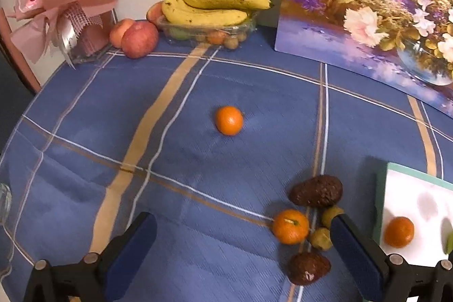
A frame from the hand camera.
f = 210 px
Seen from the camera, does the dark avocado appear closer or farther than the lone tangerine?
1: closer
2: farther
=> 1
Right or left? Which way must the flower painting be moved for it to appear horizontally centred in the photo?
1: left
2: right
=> 1
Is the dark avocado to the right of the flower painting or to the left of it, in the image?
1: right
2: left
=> 2
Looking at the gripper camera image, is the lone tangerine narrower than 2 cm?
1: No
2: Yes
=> 1
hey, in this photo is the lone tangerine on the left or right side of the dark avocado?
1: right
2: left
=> 2
